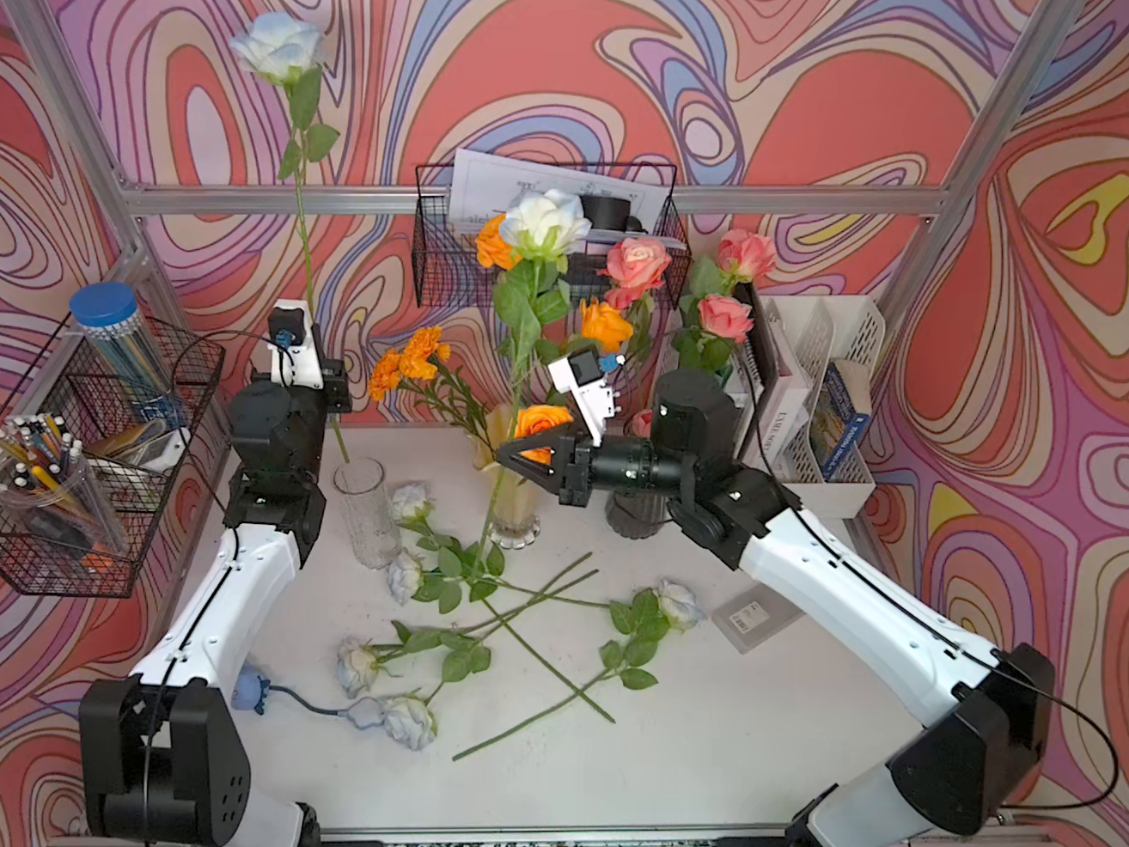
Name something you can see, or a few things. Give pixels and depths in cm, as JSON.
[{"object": "blue paperback book", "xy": [837, 427], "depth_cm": 102.5}, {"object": "blue lid pencil jar", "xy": [111, 318], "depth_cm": 71.2}, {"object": "pen cup with pens", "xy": [46, 486], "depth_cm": 60.4}]
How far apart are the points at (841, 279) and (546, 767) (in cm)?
89.2
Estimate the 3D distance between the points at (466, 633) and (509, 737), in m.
0.160
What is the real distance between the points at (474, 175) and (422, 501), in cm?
49.5
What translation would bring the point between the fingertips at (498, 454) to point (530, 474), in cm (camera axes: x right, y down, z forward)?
3.3, 2.1, -1.5
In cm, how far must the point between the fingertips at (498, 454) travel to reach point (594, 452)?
10.5
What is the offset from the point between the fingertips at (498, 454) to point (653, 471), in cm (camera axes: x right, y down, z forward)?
14.7, 1.9, -6.3
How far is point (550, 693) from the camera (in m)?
0.894
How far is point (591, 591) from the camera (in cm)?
100.1
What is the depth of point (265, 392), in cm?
58.6
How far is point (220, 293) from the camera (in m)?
1.044
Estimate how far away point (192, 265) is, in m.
1.004
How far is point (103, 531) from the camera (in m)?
0.700
